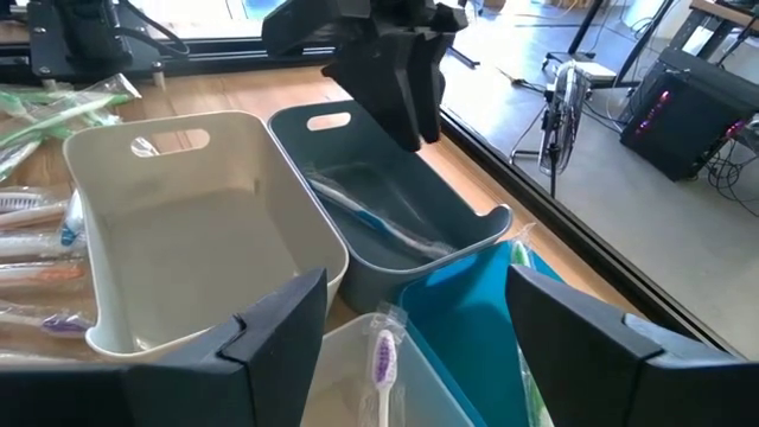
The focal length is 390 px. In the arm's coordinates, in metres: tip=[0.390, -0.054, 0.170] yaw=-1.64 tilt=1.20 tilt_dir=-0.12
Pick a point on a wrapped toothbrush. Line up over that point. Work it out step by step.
Wrapped toothbrush: pixel (380, 225)
Where the gripper would land: below the image
Offset right in the image: about 0.004 m
Offset up in the image: about 0.193 m
Image right, in the arm's axes = (cos(yaw), sin(yaw)) = (cos(-1.64), sin(-1.64)) = (-0.069, -0.998)
Image up, in the arm's axes = (-sin(yaw), cos(yaw)) = (0.998, -0.069)
Move = offset right * image right + offset up * image up = 0.004 * (-0.069, -0.998) + 0.193 * (0.998, -0.069) = (0.192, -0.017) m
New position = tip + move = (0.390, -0.054) + (0.192, -0.017) = (0.582, -0.071) m
Distance to move = sqrt(0.192^2 + (-0.017)^2) = 0.193 m
Lined up already (within 0.02 m)? 0.193 >= 0.02, so no
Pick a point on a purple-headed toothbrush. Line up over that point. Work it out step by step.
Purple-headed toothbrush: pixel (384, 355)
Where the gripper would land: below the image
Offset right in the image: about 0.003 m
Offset up in the image: about 0.034 m
Image right, in the arm's axes = (cos(yaw), sin(yaw)) = (cos(-1.64), sin(-1.64)) = (-0.069, -0.998)
Image up, in the arm's axes = (-sin(yaw), cos(yaw)) = (0.998, -0.069)
Move = offset right * image right + offset up * image up = 0.003 * (-0.069, -0.998) + 0.034 * (0.998, -0.069) = (0.034, -0.005) m
New position = tip + move = (0.390, -0.054) + (0.034, -0.005) = (0.424, -0.059) m
Distance to move = sqrt(0.034^2 + (-0.005)^2) = 0.034 m
Lined up already (within 0.02 m)? 0.034 >= 0.02, so no
